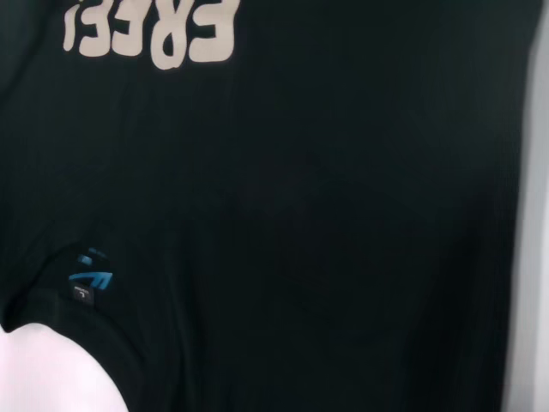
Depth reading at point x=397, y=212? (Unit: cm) 22.0 centimetres
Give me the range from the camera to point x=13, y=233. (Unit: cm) 40.3 centimetres
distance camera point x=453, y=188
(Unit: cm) 20.8 centimetres
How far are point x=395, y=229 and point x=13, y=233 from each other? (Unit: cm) 31.3 centimetres
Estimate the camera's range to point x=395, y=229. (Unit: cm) 22.0 centimetres
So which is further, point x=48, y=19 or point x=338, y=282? point x=48, y=19
